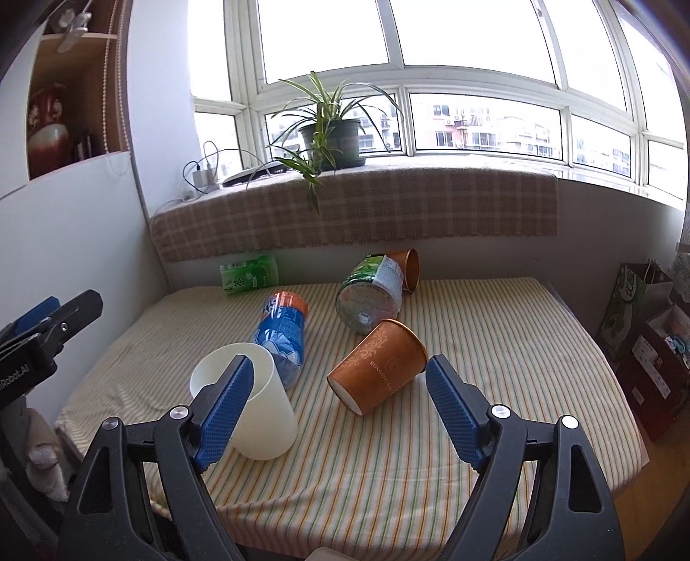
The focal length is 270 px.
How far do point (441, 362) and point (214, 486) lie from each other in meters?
0.24

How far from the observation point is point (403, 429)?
22.4 centimetres

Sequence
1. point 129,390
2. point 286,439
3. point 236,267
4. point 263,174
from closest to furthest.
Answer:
1. point 286,439
2. point 129,390
3. point 236,267
4. point 263,174

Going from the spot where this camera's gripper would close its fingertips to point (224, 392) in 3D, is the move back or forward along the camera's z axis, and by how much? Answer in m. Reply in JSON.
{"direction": "back", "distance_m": 0.046}

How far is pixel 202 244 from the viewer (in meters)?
0.56

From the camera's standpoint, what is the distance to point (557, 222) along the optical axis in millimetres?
389

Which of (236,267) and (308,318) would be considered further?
(236,267)

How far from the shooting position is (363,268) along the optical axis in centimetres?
35.4

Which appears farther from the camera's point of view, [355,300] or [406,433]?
[355,300]

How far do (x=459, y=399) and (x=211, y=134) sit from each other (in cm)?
118.9

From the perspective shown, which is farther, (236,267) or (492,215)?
(236,267)

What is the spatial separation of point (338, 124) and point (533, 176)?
1.390 feet

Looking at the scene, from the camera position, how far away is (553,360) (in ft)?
0.80

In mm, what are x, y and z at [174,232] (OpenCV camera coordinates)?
(-406, -132, 550)

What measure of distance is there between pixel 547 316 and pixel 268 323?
0.40 meters

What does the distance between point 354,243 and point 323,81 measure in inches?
37.95

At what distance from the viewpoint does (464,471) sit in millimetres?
170

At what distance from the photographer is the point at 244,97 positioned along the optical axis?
3.176 feet

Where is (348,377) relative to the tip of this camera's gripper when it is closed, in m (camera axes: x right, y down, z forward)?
(0.006, 0.044, 0.099)

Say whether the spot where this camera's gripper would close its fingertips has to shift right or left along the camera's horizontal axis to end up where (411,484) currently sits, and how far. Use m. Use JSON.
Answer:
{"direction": "right", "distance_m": 0.058}

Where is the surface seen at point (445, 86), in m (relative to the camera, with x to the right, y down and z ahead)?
(0.466, -0.889, 0.858)

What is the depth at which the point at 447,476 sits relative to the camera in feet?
0.56

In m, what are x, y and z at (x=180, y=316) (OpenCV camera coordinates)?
(-0.318, 0.060, 0.458)

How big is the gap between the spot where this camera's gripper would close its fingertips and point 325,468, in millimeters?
144

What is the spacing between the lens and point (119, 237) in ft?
1.52

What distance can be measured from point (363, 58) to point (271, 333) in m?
1.25

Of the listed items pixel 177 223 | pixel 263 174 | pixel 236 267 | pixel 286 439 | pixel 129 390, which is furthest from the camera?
pixel 263 174
